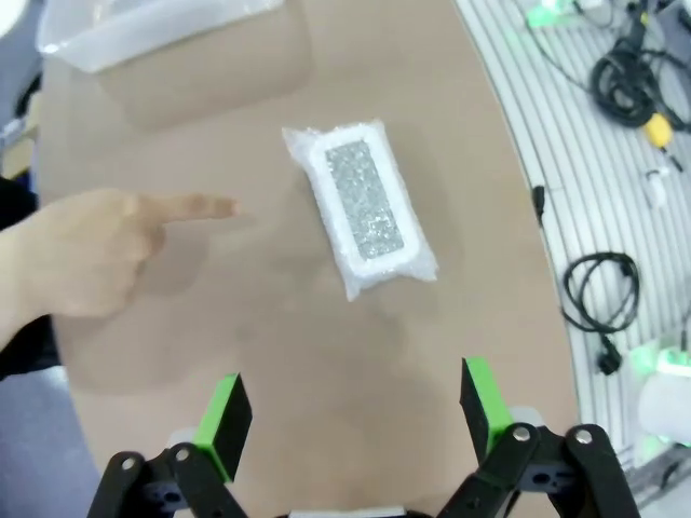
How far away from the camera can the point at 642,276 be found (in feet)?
1.743

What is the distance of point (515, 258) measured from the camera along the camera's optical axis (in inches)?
15.74

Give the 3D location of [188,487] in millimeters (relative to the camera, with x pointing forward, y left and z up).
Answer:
(86, 42, -58)

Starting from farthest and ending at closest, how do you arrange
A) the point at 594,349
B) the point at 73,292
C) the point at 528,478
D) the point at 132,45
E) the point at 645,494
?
the point at 645,494, the point at 594,349, the point at 132,45, the point at 73,292, the point at 528,478

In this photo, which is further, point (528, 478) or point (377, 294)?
point (377, 294)

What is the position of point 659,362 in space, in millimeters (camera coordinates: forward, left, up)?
(500, -523, -164)

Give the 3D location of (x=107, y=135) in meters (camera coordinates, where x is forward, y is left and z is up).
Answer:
(0.406, 0.301, 0.161)

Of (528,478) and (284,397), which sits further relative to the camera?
(284,397)

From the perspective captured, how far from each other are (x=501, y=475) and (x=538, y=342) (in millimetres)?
363

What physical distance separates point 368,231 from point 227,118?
21.6cm

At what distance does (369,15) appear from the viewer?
1.376 feet

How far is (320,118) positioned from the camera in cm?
40.9

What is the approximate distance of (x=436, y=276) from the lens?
398mm

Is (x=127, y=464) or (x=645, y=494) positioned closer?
(x=127, y=464)

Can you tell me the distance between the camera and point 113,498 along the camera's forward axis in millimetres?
78

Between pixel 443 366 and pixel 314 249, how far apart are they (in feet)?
0.590

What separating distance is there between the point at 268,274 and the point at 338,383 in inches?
5.24

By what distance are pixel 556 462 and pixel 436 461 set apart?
34.9 cm

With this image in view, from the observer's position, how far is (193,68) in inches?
16.25

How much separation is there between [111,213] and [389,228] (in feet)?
0.740

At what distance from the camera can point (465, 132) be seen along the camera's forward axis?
16.09 inches

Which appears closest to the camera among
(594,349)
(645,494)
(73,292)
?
(73,292)

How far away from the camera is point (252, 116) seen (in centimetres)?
40.9
